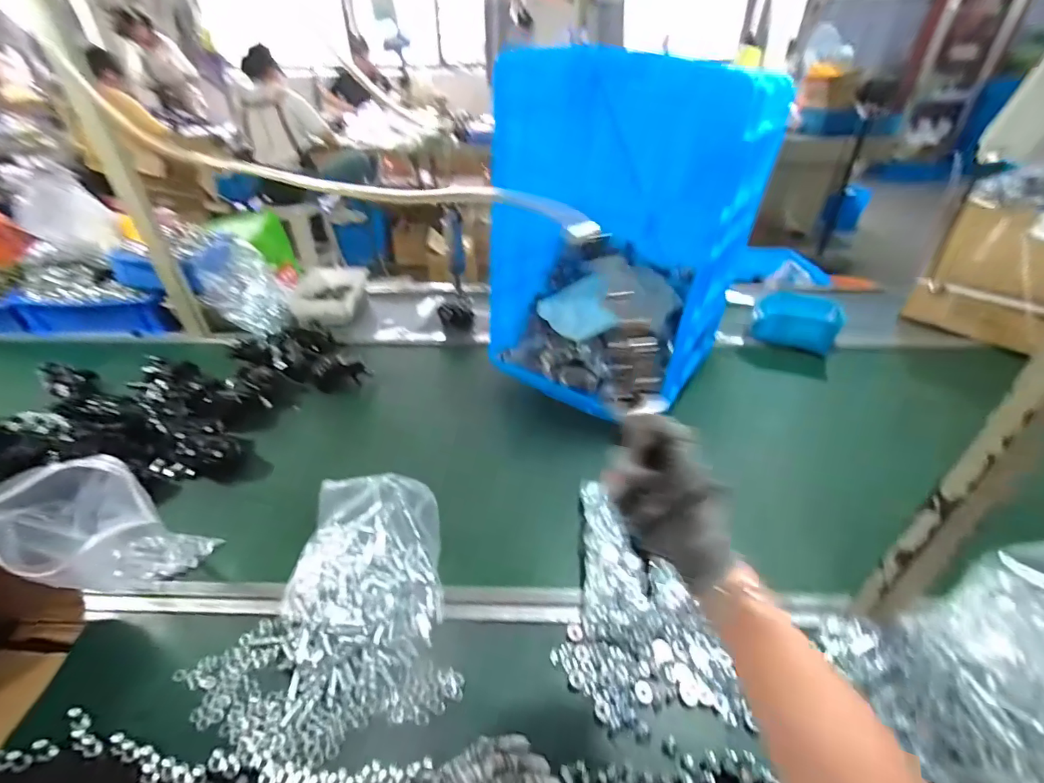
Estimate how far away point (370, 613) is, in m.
0.54
